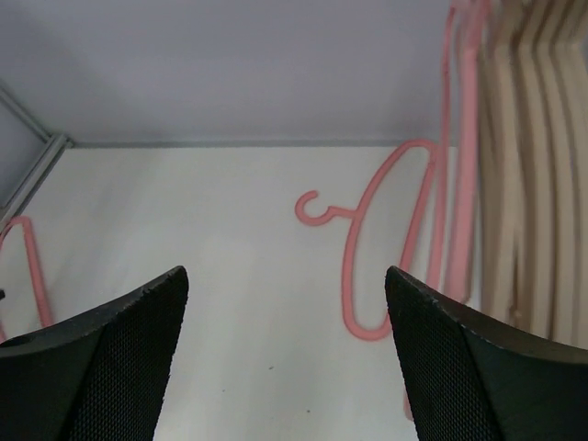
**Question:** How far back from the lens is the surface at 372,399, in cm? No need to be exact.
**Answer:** 49 cm

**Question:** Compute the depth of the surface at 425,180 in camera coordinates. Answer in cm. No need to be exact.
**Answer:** 67 cm

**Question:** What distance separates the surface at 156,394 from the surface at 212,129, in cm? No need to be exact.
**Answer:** 78 cm

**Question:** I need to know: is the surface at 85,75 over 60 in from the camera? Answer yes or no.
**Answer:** no

